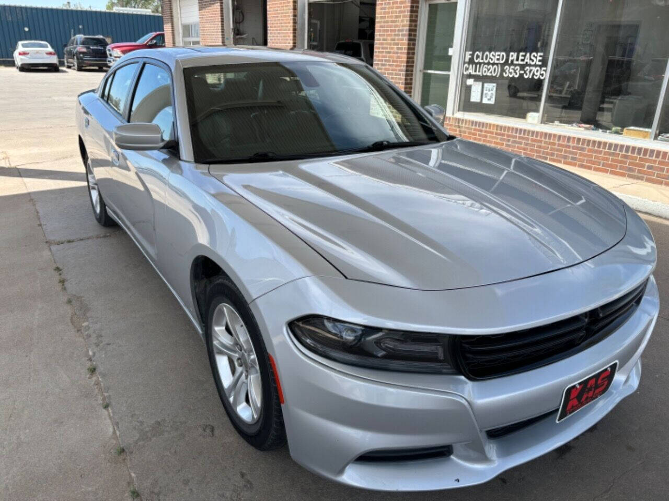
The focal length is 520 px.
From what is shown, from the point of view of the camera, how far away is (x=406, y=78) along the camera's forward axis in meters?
9.20

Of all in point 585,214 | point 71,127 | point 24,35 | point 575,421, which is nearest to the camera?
point 575,421

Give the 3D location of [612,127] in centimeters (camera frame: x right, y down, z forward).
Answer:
(371, -164, 693)

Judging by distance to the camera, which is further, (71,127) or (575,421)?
(71,127)

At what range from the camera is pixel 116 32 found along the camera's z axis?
117 ft

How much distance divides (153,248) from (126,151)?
2.65 ft

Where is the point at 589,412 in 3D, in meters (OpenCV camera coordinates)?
(0.98, 0.63, 2.00)

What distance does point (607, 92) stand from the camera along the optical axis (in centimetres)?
704

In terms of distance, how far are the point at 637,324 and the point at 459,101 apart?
7241mm

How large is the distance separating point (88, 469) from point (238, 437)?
0.64 metres

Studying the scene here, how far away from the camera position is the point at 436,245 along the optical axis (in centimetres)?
192

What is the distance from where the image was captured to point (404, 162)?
2758mm

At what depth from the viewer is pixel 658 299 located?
90.7 inches

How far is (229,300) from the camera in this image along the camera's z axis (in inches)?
83.3

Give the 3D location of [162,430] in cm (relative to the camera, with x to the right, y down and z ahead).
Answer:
(-81, 85, 245)

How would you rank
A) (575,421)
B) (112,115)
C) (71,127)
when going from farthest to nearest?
(71,127) → (112,115) → (575,421)

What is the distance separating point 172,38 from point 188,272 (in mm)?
19708

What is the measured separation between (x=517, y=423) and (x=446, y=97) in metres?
7.97

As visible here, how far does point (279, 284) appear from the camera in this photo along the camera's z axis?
1805 millimetres

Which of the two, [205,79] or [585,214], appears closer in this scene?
[585,214]

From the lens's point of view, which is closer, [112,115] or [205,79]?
[205,79]

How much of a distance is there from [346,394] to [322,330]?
0.70ft

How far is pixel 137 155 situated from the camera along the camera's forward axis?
3.28m
